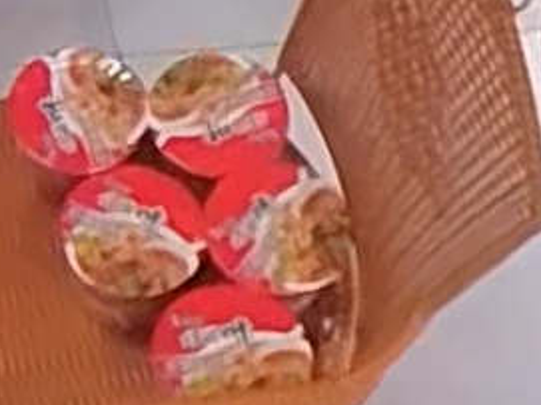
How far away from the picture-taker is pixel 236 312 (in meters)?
1.220

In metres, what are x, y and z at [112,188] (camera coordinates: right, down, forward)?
(-0.143, -0.012, 1.278)

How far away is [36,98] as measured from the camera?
4.275 feet

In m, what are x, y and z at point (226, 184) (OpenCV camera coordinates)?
(-0.041, -0.016, 1.300)

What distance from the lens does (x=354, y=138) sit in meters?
1.269

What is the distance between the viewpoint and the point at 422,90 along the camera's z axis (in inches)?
45.91

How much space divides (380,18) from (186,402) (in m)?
0.376

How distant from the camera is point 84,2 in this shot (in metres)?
2.051

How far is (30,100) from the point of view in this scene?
130.1 cm

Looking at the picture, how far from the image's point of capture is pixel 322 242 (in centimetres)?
128.3

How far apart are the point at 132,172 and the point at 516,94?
39.6 cm

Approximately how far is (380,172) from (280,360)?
18.0cm

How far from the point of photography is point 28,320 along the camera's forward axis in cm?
129.4

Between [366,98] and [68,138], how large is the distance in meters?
0.277

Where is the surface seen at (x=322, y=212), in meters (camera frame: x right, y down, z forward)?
(0.045, 0.009, 1.290)

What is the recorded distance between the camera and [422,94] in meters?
1.165
